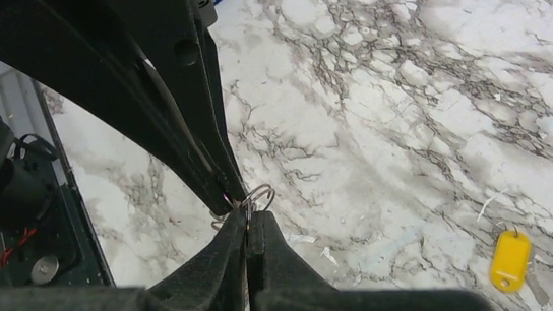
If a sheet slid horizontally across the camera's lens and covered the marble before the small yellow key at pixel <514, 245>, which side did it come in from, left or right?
left
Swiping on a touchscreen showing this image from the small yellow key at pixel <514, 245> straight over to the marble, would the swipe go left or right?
left
